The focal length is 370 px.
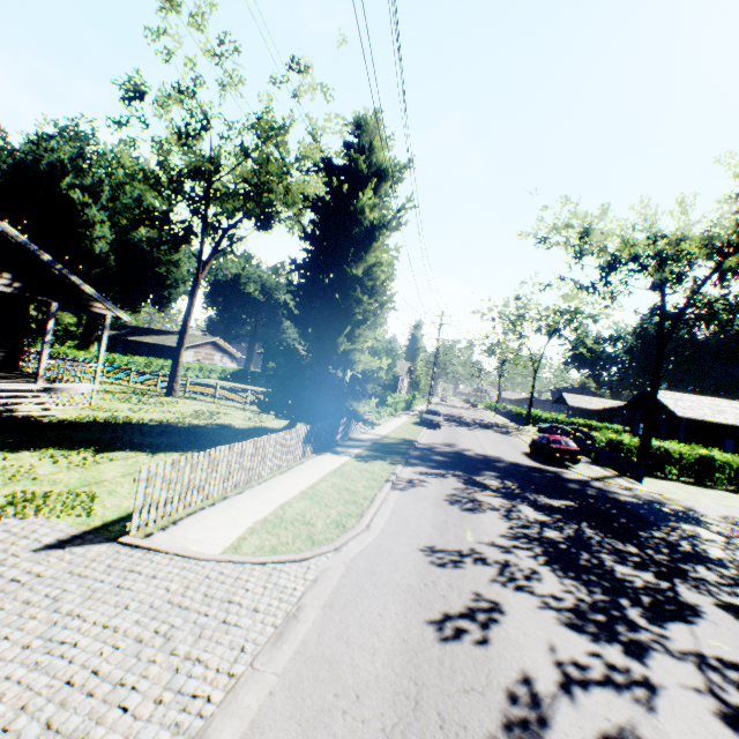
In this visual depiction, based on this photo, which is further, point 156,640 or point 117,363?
point 117,363

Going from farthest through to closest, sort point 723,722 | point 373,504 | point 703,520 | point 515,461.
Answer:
point 515,461 → point 703,520 → point 373,504 → point 723,722

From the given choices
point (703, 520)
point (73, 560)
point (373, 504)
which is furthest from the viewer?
point (703, 520)

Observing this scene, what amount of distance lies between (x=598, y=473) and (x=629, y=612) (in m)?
17.1

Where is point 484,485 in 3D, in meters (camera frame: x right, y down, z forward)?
(4.54, 4.58, 14.59)

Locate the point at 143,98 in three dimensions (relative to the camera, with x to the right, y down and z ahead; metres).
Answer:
(-11.30, -13.56, 18.50)

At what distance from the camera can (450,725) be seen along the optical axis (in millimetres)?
3842

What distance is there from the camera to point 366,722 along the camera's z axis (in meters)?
3.72

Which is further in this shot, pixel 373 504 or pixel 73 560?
pixel 373 504

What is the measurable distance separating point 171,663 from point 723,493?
30.1 metres

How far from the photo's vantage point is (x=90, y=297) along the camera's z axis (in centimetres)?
1664

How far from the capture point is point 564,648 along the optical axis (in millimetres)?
5391

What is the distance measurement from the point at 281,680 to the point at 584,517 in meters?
11.7

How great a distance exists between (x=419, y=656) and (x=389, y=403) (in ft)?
98.9

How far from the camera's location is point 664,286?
29.2m

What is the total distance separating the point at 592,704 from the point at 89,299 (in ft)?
68.2

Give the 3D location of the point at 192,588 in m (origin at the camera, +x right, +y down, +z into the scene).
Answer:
(-2.56, 3.16, 5.33)

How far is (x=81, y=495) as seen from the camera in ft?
25.7

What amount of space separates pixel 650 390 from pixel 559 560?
70.7 feet

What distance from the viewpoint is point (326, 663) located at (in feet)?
14.4

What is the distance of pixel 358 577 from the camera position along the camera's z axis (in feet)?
20.9

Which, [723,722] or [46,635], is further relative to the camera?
[723,722]

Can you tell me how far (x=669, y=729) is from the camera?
168 inches
